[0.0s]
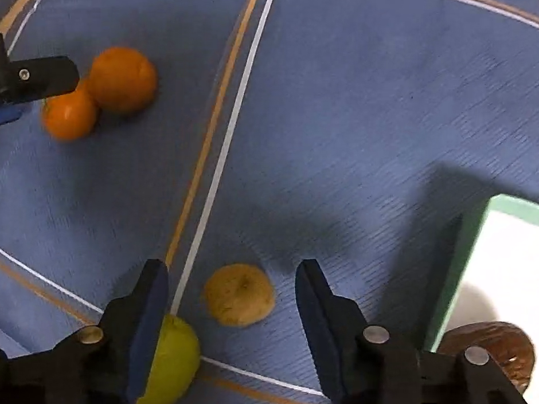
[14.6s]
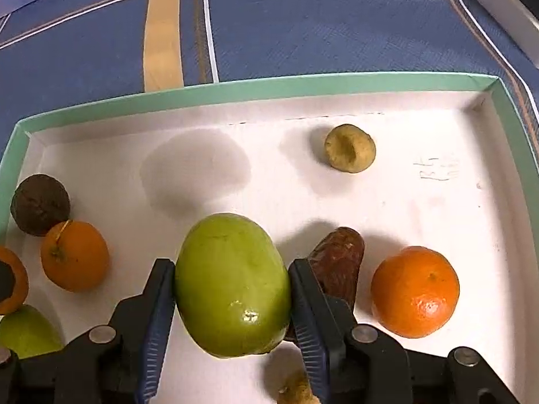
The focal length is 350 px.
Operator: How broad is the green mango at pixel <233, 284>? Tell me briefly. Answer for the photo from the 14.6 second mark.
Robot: The estimated width of the green mango at pixel <233, 284> is 34 mm.
